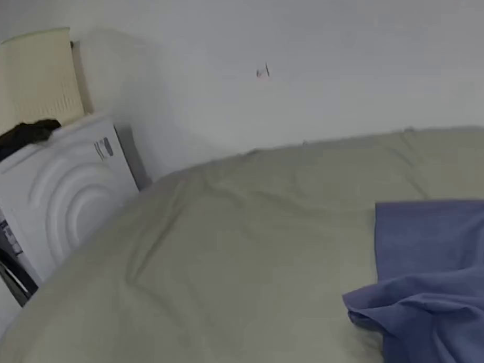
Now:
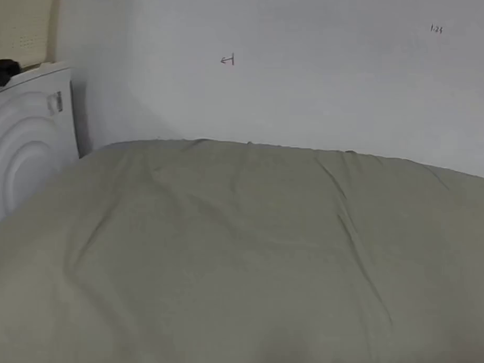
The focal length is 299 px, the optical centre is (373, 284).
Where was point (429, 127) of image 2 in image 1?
[481, 88]
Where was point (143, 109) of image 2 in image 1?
[190, 137]
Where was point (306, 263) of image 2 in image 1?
[387, 225]
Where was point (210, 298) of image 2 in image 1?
[279, 276]
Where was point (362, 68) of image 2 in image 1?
[396, 45]
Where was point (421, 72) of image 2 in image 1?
[456, 35]
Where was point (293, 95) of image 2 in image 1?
[335, 87]
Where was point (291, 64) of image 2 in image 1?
[324, 58]
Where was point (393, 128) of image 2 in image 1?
[445, 97]
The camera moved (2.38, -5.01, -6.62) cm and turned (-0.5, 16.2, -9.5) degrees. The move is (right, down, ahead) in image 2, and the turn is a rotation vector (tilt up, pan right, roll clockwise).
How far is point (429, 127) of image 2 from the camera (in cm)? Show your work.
Match in image 1: (481, 88)
Lens distortion: too large to triangulate
Estimated depth ≈ 95.6 cm
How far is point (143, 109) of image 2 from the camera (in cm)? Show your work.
Match in image 1: (190, 137)
Lens distortion: too large to triangulate
Estimated depth ≈ 75.0 cm
